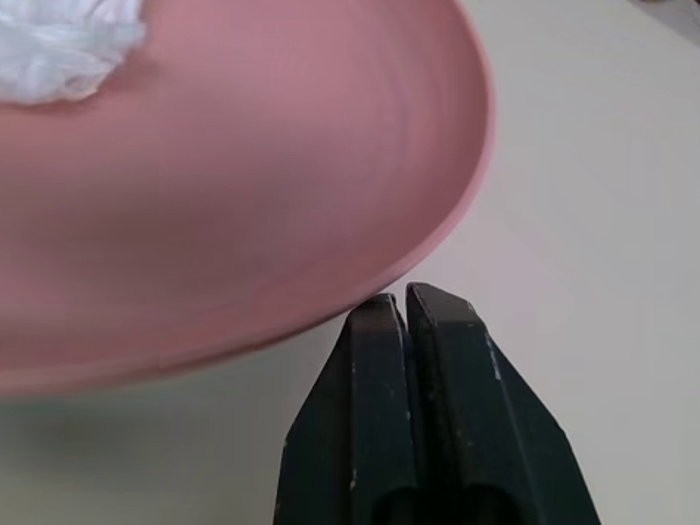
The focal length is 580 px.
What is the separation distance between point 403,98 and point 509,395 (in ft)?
0.37

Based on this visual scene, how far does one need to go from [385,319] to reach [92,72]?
0.10 metres

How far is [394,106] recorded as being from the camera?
6.30 inches

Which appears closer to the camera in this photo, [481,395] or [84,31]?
[481,395]

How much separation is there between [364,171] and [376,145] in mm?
10

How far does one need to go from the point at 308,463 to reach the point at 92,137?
10.3 centimetres

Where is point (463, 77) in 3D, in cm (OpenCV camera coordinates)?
(3.0, -4.9, 15.5)

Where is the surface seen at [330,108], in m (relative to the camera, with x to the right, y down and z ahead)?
(-0.005, -0.042, 0.160)

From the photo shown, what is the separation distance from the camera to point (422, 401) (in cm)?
7.0

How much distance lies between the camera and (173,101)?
0.15 meters

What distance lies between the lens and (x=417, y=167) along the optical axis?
145mm

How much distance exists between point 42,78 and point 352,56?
3.22 inches

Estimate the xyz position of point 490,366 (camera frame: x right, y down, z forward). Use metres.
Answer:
(0.017, 0.012, 0.069)

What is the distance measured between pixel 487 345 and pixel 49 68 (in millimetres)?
118

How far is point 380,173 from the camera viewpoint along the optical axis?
0.15m

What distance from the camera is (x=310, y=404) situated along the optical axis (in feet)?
0.22

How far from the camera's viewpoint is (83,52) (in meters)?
0.14

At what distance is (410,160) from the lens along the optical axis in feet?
0.48

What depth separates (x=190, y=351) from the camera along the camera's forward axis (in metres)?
0.08

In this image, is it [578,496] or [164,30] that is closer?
[578,496]
